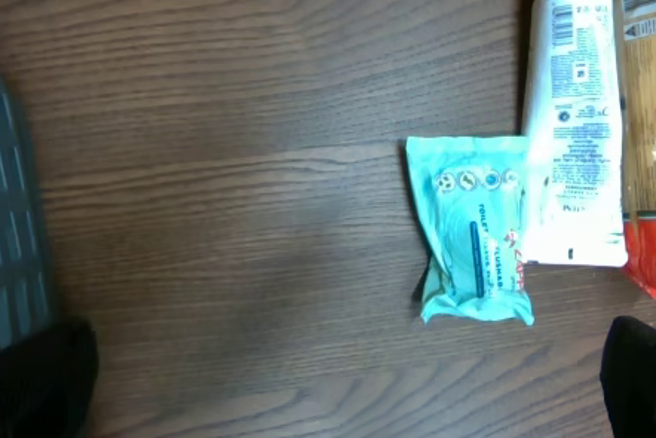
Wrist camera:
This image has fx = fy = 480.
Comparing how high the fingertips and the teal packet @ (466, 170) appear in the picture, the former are lower.
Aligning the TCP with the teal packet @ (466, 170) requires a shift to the right.
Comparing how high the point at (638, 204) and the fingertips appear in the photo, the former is higher.
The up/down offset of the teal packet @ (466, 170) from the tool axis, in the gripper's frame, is 0.069 m down.
